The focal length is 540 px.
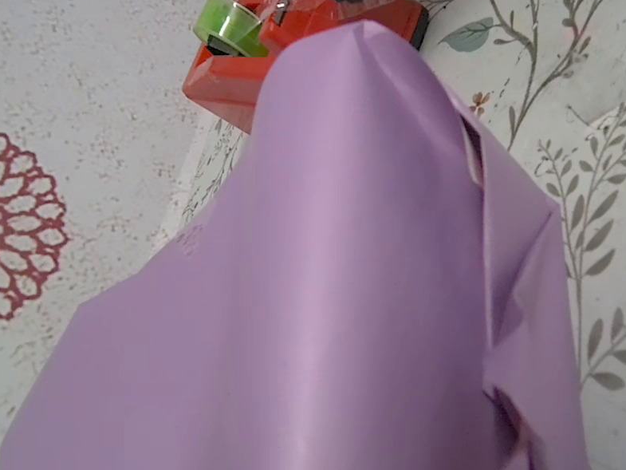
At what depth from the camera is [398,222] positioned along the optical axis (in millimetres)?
77

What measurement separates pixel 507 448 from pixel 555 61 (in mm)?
135

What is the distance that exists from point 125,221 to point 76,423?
0.394 m

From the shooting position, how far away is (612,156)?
13.6cm

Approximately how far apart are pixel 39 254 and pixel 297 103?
45.7 cm

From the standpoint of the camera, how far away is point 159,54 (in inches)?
22.98

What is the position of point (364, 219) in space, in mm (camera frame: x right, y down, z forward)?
(7, -2, 77)

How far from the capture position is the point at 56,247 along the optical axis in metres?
0.497

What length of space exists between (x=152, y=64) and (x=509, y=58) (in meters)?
0.467

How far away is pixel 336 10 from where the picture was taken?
21.4 cm

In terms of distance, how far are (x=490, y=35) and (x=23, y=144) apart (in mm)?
438

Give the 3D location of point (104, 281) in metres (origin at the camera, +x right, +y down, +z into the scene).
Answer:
(-0.185, 0.039, 0.509)

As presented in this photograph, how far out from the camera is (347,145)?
8.3 centimetres

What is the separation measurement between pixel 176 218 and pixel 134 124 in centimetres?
9.7

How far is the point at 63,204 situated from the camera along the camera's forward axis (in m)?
0.507

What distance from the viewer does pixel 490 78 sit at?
0.633ft

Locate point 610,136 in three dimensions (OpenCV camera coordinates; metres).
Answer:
(0.081, -0.025, 0.138)

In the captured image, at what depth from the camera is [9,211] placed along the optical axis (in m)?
0.485
